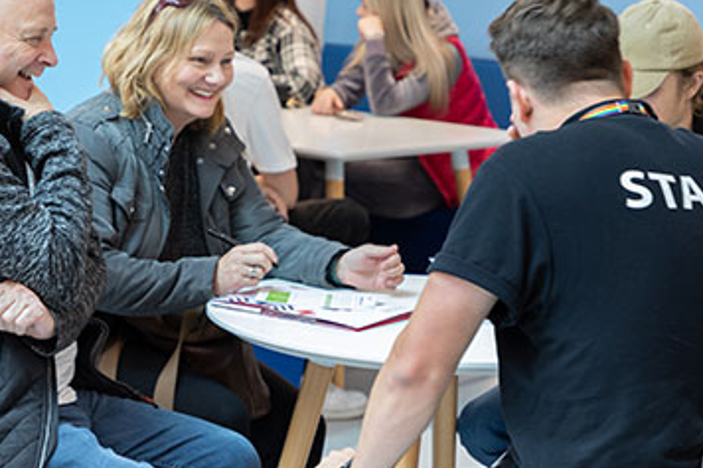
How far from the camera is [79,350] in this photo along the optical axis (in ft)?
8.24

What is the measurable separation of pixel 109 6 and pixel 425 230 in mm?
1748

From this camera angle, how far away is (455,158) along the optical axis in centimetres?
476

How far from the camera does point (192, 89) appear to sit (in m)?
2.81

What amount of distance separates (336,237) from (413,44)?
1.01 metres

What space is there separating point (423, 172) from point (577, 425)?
9.89ft

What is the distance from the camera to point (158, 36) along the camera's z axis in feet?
9.24

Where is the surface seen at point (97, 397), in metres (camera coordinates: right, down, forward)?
(-0.42, 0.27, 2.51)

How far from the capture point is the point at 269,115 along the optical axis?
387 centimetres

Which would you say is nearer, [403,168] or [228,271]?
[228,271]

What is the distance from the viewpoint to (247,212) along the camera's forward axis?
295 centimetres

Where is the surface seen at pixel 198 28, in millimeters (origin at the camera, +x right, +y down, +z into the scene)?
(-286, -384, 2819)

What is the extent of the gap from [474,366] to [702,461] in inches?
20.1

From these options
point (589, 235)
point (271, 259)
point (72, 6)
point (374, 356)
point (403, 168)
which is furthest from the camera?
point (403, 168)

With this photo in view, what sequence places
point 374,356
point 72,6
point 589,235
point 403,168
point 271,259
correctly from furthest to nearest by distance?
1. point 403,168
2. point 72,6
3. point 271,259
4. point 374,356
5. point 589,235

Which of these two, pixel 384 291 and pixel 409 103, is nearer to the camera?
pixel 384 291

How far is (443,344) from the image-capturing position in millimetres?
1868

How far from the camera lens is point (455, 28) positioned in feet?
16.3

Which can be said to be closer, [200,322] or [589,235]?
[589,235]

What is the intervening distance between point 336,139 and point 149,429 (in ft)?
7.02

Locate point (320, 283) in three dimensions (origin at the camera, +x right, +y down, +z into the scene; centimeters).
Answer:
(-6, 9, 281)

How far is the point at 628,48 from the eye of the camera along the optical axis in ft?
9.80

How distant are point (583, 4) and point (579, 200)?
34 cm
